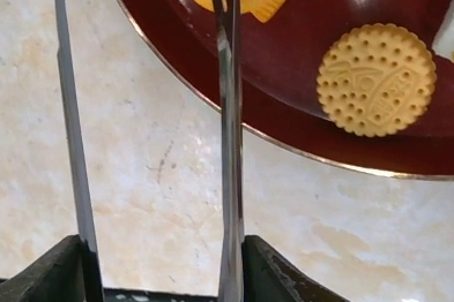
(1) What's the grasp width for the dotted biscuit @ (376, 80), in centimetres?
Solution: 4.7
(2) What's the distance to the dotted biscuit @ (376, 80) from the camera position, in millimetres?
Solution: 211
